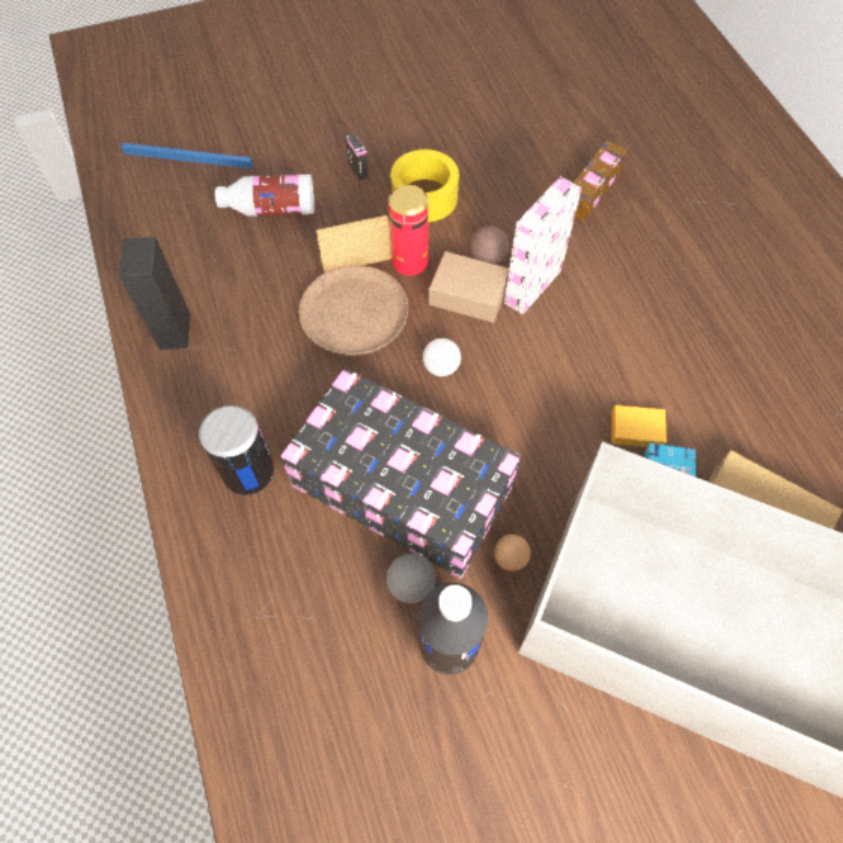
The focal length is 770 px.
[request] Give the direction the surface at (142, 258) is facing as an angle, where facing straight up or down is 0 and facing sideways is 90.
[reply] 0 deg
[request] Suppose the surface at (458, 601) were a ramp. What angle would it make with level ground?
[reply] 0 deg
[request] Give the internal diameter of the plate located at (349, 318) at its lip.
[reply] 0.150 m
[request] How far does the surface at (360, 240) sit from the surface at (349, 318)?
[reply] 0.112 m
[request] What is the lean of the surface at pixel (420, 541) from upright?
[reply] 1 deg
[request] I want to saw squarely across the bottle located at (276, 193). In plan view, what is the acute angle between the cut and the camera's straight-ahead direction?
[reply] 2 deg
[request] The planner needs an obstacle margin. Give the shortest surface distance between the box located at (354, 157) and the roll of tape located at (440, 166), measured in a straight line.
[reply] 0.047 m
